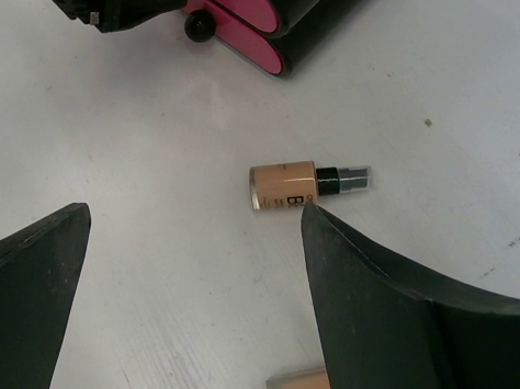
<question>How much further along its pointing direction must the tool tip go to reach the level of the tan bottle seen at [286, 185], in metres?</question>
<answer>0.120 metres</answer>
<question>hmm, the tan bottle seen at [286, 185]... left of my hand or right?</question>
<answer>Right</answer>
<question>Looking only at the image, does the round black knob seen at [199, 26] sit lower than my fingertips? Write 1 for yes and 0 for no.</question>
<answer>0</answer>
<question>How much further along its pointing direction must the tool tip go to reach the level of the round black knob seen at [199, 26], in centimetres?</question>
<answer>27.4 centimetres</answer>
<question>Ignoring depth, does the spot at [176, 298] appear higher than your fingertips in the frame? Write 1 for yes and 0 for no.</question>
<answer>0</answer>
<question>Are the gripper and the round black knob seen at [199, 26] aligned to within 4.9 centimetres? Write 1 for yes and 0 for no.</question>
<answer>0</answer>
